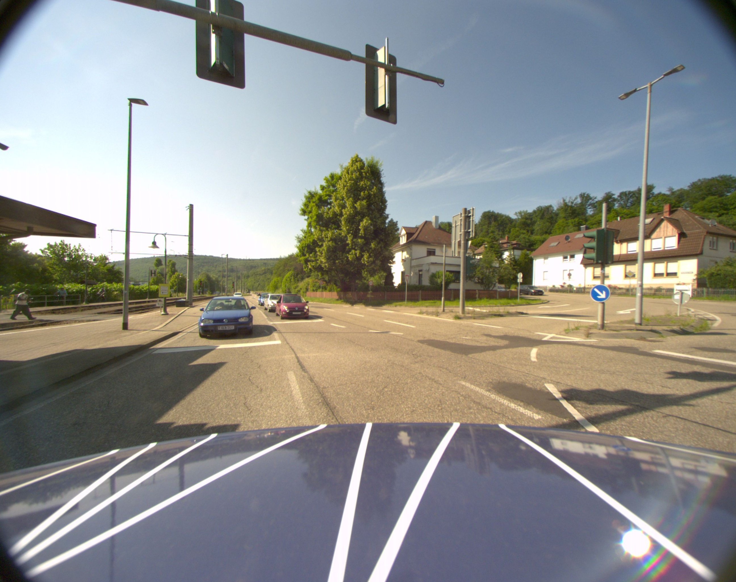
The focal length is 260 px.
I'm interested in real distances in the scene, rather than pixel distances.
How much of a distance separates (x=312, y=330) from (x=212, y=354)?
15.3 feet

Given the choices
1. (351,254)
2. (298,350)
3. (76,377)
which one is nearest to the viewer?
(76,377)

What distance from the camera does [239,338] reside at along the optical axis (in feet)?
31.2

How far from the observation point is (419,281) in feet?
111

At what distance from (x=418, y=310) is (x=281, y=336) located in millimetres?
13548

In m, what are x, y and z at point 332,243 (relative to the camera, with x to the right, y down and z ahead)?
(-3.79, -5.14, 26.59)

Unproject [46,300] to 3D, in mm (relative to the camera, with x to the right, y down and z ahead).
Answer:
(-30650, 609, 24530)

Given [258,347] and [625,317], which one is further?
[625,317]

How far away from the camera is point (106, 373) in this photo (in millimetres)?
5514

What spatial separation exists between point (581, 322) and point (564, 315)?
11.7 ft

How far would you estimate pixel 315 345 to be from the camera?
8140 millimetres

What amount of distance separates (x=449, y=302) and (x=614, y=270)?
95.5ft

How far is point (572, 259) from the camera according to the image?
138 feet

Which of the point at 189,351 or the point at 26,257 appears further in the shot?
the point at 26,257

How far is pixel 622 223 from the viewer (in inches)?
1552

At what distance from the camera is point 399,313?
19.1 m

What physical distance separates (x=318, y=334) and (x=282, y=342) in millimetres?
1955

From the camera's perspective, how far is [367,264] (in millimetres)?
26160

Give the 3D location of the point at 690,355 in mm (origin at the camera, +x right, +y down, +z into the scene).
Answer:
(8109, 1563, 6525)

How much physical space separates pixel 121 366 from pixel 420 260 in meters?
30.3

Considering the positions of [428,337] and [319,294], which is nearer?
[428,337]

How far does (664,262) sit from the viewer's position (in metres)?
31.6

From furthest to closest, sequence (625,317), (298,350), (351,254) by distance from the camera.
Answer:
(351,254) → (625,317) → (298,350)
